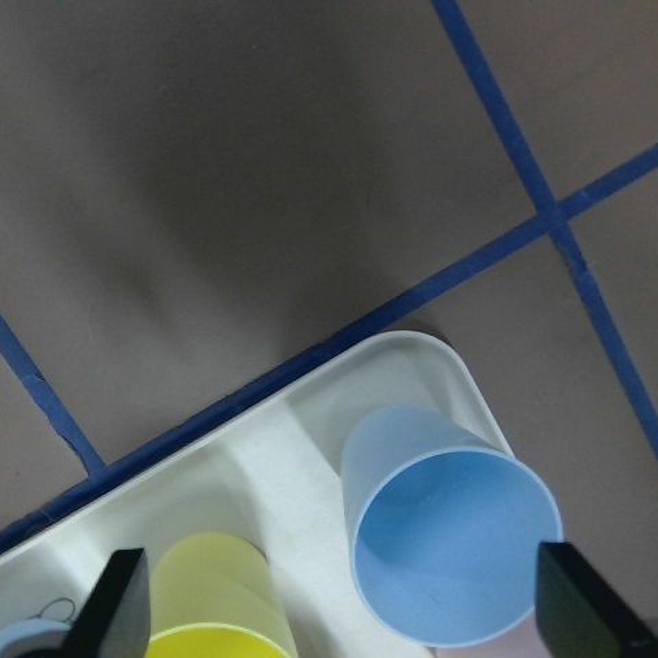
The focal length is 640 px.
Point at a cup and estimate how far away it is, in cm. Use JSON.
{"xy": [447, 517], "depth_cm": 28.4}
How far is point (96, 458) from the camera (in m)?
0.291
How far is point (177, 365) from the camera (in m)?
0.286
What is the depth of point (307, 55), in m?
0.267
